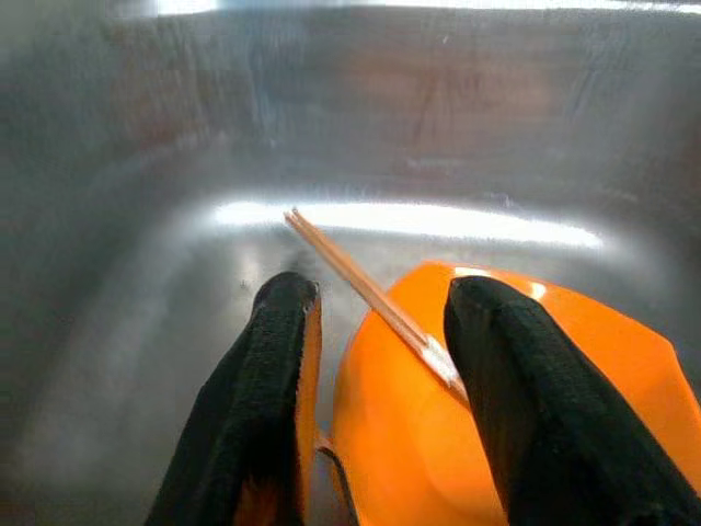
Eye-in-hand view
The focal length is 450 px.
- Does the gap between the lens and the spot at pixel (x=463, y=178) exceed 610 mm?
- No
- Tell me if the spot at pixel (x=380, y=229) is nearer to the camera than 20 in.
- Yes
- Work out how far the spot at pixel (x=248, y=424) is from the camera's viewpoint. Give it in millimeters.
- 58 mm
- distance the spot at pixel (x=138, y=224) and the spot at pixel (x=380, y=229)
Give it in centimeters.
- 18.1 cm
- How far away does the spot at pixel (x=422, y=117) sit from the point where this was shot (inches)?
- 12.2 in
